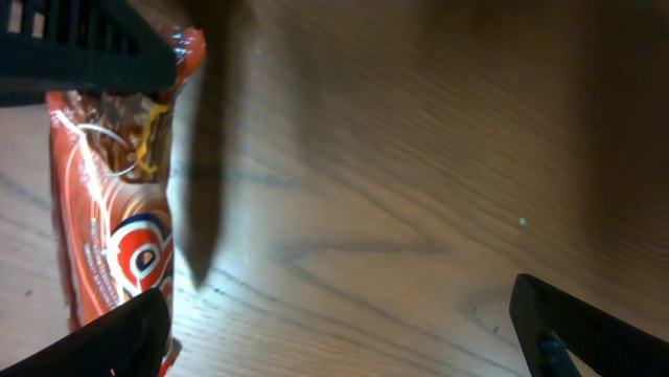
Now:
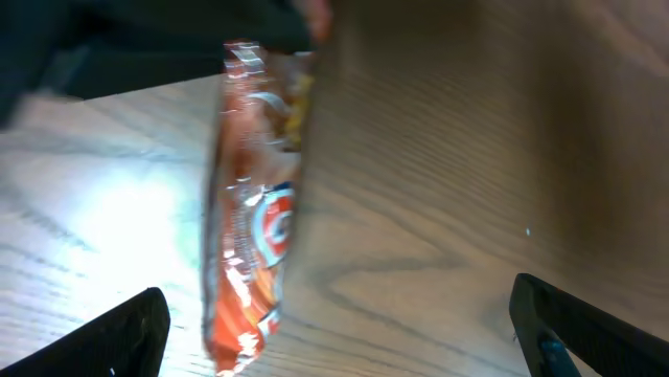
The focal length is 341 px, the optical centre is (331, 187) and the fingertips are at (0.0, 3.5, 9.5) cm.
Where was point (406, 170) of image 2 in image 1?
[386, 145]
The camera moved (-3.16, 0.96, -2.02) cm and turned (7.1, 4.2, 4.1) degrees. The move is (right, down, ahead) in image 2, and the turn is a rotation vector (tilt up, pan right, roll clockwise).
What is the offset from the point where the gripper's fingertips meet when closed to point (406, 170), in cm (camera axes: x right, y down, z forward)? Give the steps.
In image 1: (386, 145)
Lens distortion: small
Corrected for the turn = (386, 145) rotated by (-7.1, -4.2, -4.1) degrees = (359, 185)
Parallax in x = 359 - 406 = -47 px
Pixels from centre = 359 - 331 = 28 px
Depth = (focal length · move right - pixels from centre · move ahead) / parallax = (341 · (-3.16) - 28 · (-2.02)) / (-47) = (-1077.56 - (-56.56)) / (-47) = -1021 / (-47) = 21.7 cm
Right of the camera = (x - centre x) · depth / focal length = (406 - 331) · 21.7 / 341 = 4.8 cm
Down from the camera = (y - centre y) · depth / focal length = (170 - 187) · 21.7 / 341 = -1.1 cm
Offset = (right, down, depth) - fingertips = (4.8, -1.1, 21.7) - (0.0, 3.5, 9.5) = (4.8, -4.6, 12.2) cm
Would the fingertips close on that exact spot? no
